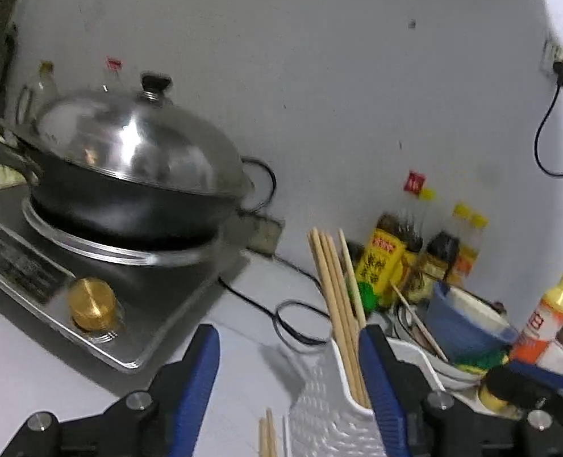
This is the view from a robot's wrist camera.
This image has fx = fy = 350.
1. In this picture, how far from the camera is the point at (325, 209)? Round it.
0.67 m.
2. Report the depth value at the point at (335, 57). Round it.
0.60 m.
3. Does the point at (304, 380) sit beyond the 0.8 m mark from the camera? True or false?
False.
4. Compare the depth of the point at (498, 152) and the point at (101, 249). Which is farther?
The point at (498, 152).
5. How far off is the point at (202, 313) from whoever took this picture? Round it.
0.44 m.
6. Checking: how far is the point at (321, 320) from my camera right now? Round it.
0.53 m.
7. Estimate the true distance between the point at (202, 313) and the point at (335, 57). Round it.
0.50 m.
